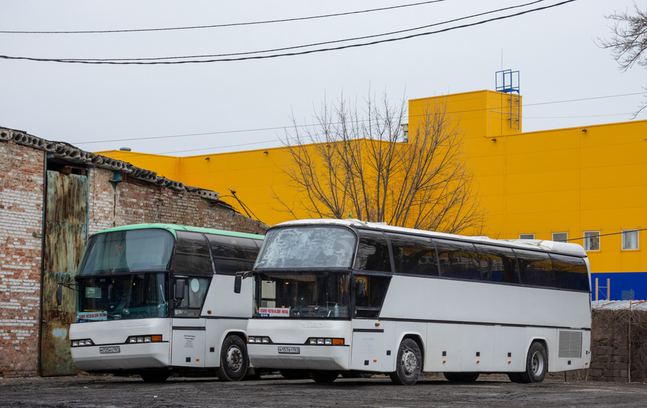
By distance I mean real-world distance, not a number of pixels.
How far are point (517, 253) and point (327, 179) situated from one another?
19108 mm

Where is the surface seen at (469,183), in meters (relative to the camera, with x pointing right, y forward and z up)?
(6.95, 44.51, 0.96)

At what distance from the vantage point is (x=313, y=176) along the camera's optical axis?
3525 centimetres

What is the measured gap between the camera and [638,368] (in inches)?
1081

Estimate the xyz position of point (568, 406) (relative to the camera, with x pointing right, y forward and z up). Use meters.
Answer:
(3.32, 12.69, -2.74)

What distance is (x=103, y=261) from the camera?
59.9 ft

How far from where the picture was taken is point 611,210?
44.3m

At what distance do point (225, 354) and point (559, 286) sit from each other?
7979 mm

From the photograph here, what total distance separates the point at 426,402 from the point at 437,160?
27628 mm

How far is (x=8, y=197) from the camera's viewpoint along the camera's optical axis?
65.3 feet

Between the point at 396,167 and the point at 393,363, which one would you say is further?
the point at 396,167

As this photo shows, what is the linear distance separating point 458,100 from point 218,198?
25.1m

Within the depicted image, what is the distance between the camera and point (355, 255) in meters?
16.6

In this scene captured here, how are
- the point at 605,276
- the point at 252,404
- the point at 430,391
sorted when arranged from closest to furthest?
1. the point at 252,404
2. the point at 430,391
3. the point at 605,276

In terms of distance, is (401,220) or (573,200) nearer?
(401,220)

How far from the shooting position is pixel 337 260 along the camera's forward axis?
54.5 ft

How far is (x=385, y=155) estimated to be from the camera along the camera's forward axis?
114 feet

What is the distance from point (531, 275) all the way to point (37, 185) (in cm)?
1114

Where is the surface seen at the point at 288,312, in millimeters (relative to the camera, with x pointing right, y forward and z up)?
(-629, 16793, -1947)

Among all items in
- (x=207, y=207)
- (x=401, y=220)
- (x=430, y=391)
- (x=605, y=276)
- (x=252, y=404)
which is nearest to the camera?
(x=252, y=404)

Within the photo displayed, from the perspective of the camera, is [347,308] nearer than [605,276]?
Yes

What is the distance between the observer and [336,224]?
55.7ft

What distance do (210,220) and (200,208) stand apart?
0.46 meters
